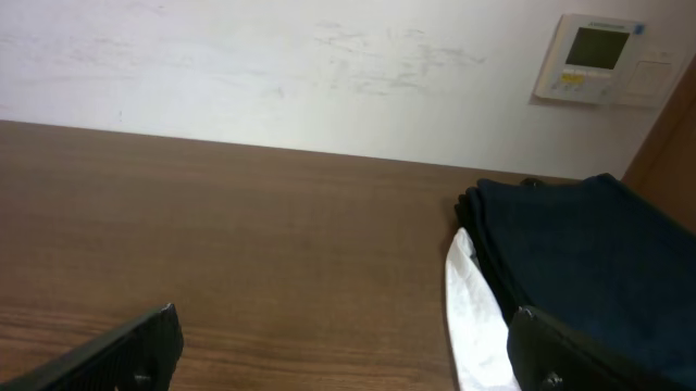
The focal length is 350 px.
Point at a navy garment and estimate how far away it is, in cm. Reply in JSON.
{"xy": [588, 250], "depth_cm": 39.4}
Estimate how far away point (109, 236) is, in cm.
37.2
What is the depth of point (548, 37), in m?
0.54
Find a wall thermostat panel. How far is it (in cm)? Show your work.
Location: (597, 60)
Edge pixels: (548, 54), (635, 65)
Span in pixels = sqrt((635 - 548)^2 + (65 - 54)^2) = 88 px
Actual span: about 14.2 cm
Distance from the camera = focal length * actual span / span in pixels = 350 * 14.2 / 88 = 56.5 cm
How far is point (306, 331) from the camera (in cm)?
29.5
